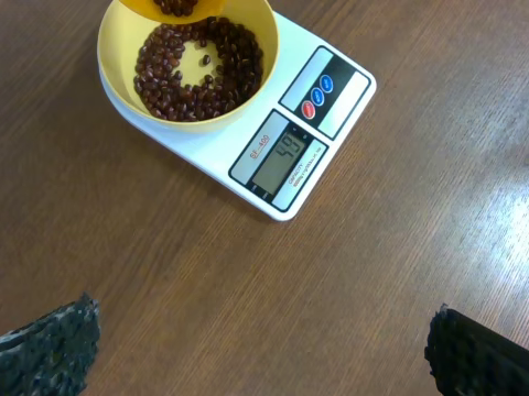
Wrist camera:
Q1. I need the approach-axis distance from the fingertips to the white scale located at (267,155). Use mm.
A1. 202

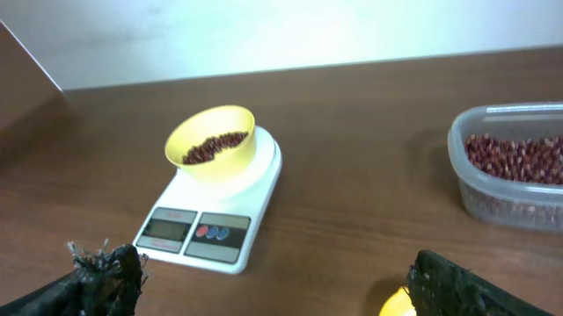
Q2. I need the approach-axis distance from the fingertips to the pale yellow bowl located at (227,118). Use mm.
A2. 325

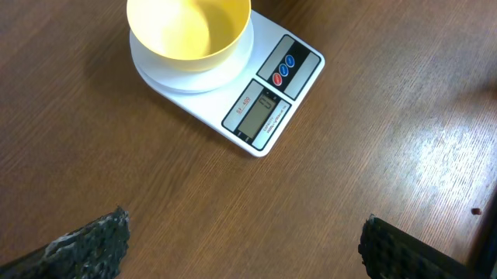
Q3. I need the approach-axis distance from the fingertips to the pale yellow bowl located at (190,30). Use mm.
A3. 238

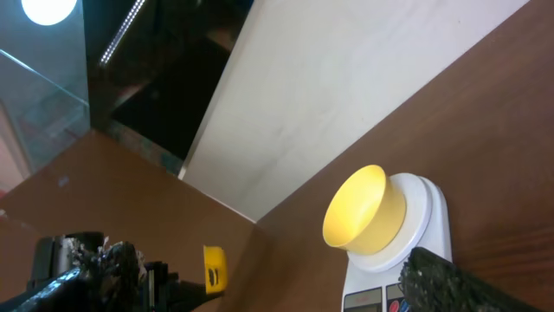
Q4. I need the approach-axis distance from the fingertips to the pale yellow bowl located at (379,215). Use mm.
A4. 181

